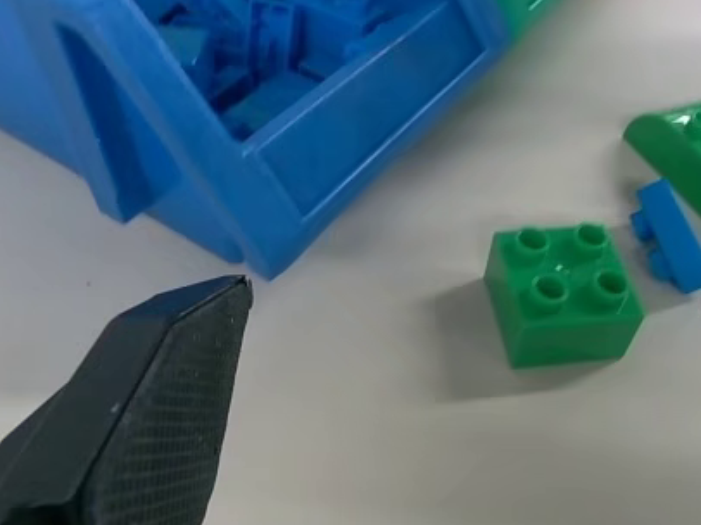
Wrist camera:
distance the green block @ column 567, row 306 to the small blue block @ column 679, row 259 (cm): 4.7
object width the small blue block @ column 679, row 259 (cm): 1.3
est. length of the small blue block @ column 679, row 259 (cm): 3.4
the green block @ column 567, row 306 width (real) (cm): 3.7
